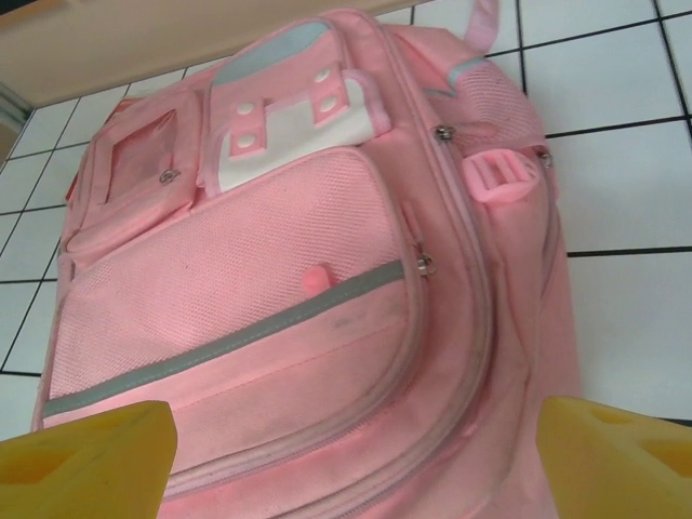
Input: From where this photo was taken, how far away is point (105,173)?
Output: 353 millimeters
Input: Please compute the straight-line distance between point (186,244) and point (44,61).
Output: 581 millimeters
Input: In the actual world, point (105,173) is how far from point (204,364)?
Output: 231 millimeters
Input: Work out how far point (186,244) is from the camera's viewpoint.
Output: 248 millimeters
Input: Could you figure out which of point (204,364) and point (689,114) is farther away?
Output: point (689,114)
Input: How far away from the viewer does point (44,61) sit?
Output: 617 millimeters
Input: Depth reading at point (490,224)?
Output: 217 millimeters
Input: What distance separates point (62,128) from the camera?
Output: 607 millimeters
